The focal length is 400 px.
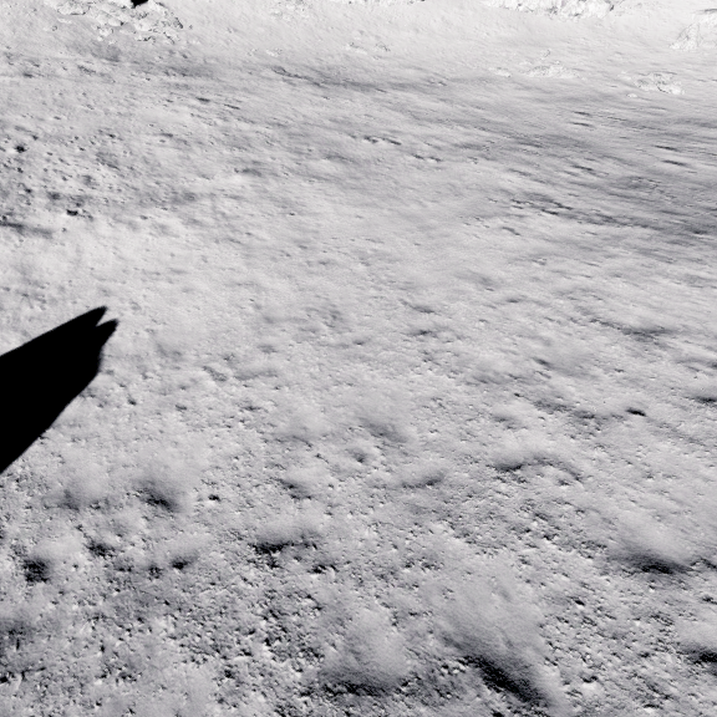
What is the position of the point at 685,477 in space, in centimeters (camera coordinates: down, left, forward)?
(193, -527, 631)

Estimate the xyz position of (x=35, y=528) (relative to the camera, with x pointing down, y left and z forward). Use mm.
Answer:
(2919, 5523, 6764)

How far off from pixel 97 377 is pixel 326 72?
103 ft

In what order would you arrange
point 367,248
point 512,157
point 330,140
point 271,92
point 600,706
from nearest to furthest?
point 600,706, point 367,248, point 512,157, point 330,140, point 271,92

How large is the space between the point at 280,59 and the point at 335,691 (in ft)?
132

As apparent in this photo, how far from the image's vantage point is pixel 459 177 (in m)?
17.0

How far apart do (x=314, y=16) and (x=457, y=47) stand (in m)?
13.7

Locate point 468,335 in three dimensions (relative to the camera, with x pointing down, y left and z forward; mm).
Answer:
(-539, -2673, 9657)

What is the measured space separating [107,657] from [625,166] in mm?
23495

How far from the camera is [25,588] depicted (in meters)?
6.03

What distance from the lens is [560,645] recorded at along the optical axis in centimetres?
477

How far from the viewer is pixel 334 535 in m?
6.23

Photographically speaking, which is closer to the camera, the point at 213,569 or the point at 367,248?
the point at 213,569

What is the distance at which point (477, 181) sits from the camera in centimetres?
1667

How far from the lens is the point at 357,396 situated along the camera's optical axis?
8.51 meters

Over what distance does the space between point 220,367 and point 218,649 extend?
586 centimetres

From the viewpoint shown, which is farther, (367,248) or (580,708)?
(367,248)

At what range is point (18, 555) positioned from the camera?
21.1 feet

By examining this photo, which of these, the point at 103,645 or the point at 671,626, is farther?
the point at 103,645

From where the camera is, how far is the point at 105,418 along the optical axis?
857 centimetres

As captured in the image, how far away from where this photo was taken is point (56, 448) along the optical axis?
26.3 feet

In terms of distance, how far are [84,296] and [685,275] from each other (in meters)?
17.0

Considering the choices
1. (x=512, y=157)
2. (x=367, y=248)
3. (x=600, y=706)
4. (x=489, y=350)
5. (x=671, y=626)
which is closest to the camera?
(x=600, y=706)
